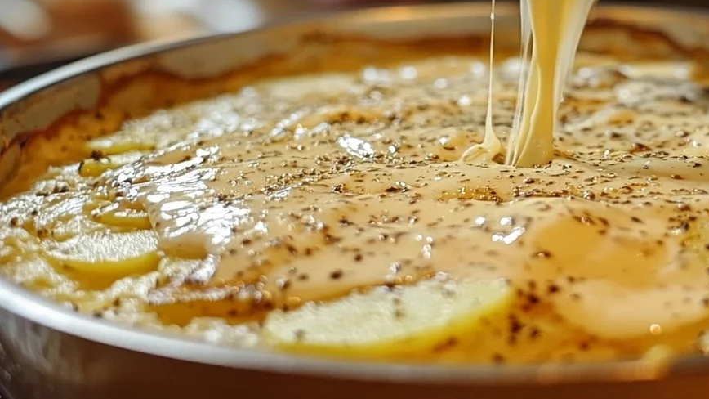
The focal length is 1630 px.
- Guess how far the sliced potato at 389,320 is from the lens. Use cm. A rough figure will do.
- about 39 cm
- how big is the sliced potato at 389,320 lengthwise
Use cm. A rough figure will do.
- about 6 cm
